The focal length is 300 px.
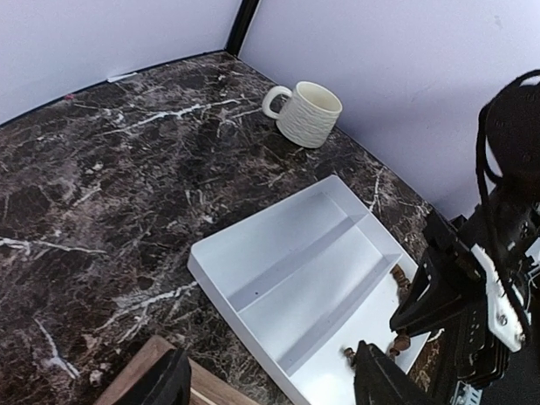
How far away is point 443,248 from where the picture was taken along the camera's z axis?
189mm

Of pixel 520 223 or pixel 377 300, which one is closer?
pixel 520 223

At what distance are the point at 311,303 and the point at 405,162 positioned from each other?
463 mm

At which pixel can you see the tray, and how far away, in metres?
(290, 263), 0.366 metres

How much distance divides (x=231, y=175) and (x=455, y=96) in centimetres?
48.3

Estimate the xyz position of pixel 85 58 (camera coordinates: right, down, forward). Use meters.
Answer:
(-0.316, -0.250, 0.407)

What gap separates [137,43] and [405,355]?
67.4 cm

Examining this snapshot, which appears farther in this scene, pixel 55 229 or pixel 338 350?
pixel 338 350

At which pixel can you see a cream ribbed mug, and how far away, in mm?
[308,113], 480 mm

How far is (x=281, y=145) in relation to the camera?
0.512 m

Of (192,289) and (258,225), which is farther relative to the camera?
(258,225)

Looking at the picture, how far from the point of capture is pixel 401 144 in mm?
636

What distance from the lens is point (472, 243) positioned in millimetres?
189

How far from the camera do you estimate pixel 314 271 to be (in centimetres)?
37.0

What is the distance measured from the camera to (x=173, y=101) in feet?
1.579

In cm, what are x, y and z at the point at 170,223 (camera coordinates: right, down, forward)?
(-11.7, 2.5, 34.0)

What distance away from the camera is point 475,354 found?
12.4 cm

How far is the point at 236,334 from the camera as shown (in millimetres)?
286

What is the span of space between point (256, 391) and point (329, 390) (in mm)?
83
